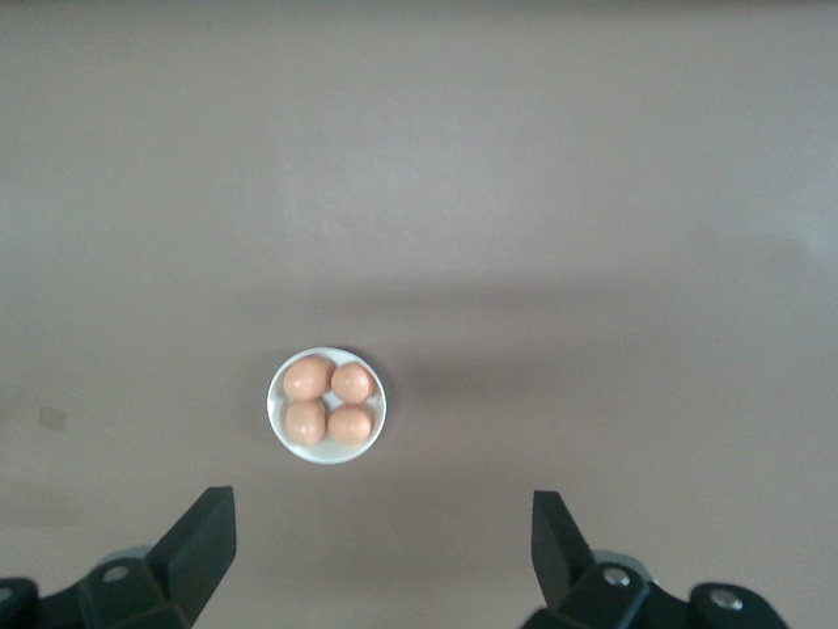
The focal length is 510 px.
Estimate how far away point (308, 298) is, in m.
0.538
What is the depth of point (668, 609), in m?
0.101
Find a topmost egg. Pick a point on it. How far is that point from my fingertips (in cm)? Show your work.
Where the fingertips would meet: at (388, 501), depth ≈ 16.4 cm
Topmost egg: at (307, 379), depth ≈ 50.1 cm
Forward = object depth - fingertip depth = 50.1 - 16.4 = 33.7 cm
Right of the fingertips ≈ -10.3 cm
Down from the fingertips ≈ 0.2 cm
Straight-line distance = √(forward² + right² + down²) = √(33.7² + (-10.3)² + 0.2²) = 35.2 cm
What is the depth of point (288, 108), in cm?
50.9
